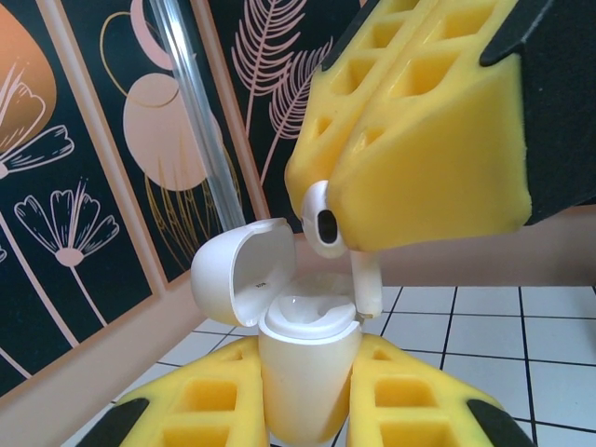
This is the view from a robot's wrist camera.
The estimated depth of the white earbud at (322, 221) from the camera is 71 millimetres.
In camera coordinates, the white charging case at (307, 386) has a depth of 72 millimetres.
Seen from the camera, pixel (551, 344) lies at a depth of 482 millimetres.
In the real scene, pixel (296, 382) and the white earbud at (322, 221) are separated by 32 millimetres, point to point.
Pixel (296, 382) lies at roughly 72 millimetres from the camera.
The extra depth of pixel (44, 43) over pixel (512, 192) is 516 millimetres.
